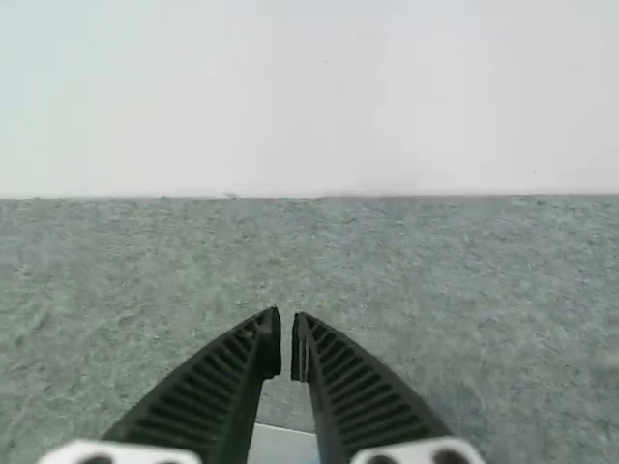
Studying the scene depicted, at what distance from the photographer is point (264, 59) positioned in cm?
36.0

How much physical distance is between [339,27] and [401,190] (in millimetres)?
171

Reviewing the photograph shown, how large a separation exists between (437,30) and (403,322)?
0.764 ft

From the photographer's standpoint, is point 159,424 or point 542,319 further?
point 542,319

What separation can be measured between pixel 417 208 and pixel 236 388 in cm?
35.2

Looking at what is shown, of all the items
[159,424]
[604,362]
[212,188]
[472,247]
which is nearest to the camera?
[159,424]

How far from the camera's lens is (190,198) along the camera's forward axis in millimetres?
428

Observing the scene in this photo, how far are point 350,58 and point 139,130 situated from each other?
7.78 inches

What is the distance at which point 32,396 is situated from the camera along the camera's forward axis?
276 millimetres

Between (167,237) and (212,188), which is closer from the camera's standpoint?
(167,237)

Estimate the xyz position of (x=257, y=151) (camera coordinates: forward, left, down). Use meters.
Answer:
(0.415, 0.059, -0.078)

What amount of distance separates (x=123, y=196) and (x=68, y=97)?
101mm

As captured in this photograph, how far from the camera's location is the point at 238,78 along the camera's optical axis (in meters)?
0.370

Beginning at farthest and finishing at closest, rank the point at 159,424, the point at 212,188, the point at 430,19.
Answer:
the point at 212,188
the point at 430,19
the point at 159,424

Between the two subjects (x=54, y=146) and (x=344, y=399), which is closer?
(x=344, y=399)

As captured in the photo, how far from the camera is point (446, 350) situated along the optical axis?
1.020 ft

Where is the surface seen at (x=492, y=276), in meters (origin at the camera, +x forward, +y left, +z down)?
(0.363, -0.144, 0.037)

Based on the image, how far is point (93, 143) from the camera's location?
1.313ft

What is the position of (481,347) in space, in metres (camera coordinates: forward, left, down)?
(0.313, -0.116, 0.082)

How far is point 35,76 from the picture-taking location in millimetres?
359

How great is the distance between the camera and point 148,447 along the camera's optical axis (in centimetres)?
7.8

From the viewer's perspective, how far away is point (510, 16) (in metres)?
0.346

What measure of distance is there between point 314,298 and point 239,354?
234 millimetres
